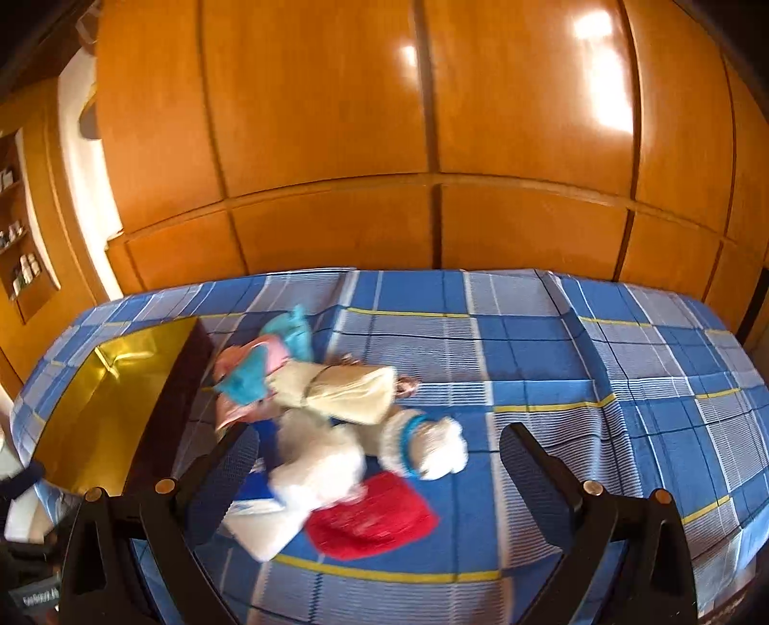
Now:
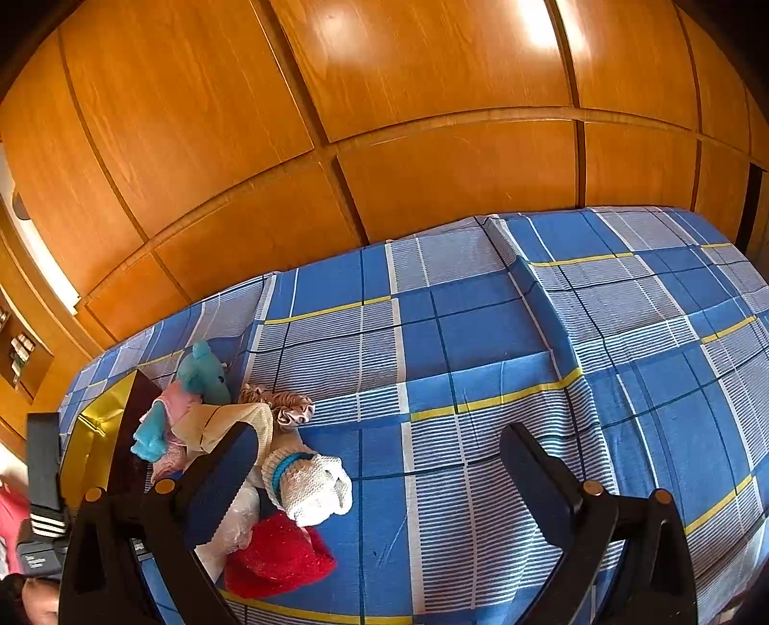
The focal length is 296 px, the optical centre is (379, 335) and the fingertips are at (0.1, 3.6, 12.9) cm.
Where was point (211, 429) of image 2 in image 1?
[324, 384]
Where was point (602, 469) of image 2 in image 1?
[629, 463]
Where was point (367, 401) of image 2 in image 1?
[458, 391]
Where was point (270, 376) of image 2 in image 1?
[358, 355]
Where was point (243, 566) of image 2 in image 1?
[334, 527]
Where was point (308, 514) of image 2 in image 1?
[434, 467]
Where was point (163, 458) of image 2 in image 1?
[251, 404]
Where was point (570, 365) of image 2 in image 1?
[606, 392]
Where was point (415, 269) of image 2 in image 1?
[488, 299]
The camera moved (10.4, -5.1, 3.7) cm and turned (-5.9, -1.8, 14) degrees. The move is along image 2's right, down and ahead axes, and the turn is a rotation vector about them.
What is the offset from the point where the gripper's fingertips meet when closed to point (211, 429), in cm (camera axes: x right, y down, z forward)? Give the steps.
In image 1: (324, 384)
Lens distortion: too large to triangulate
Depth by eye ≈ 19.8 cm
Right of the camera ≈ -13.2 cm
Down from the camera ≈ 7.4 cm
Offset = (right, down, depth) - fingertips = (-13.2, 7.4, 19.8) - (0.1, 3.6, 12.9) = (-13.3, 3.8, 6.9) cm
Between the fingers? no
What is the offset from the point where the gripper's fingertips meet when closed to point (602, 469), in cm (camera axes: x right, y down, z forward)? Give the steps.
In image 1: (629, 463)
Lens distortion: too large to triangulate
Depth by eye ≈ 14.0 cm
Right of the camera ≈ 14.9 cm
Down from the camera ≈ 8.9 cm
Offset = (right, down, depth) - fingertips = (14.9, 8.9, 14.0) - (0.1, 3.6, 12.9) = (14.8, 5.3, 1.1) cm
Between the fingers? no
